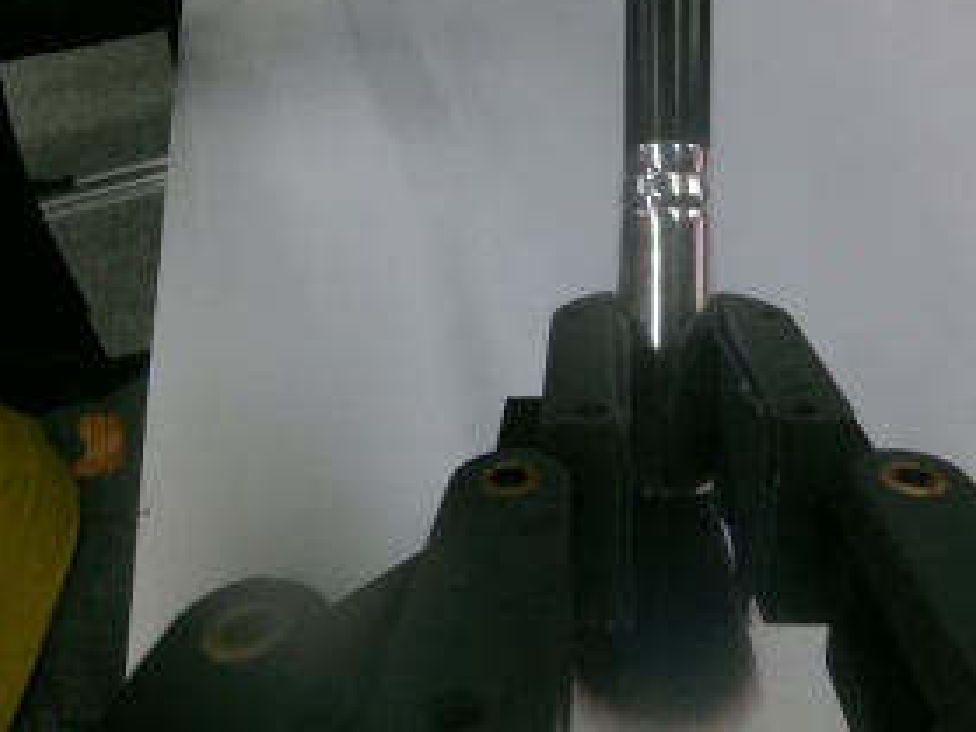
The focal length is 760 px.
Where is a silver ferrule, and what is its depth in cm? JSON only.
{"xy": [666, 190], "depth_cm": 8.6}
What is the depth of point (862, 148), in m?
0.309
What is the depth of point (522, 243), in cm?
28.4
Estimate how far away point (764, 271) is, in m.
0.271
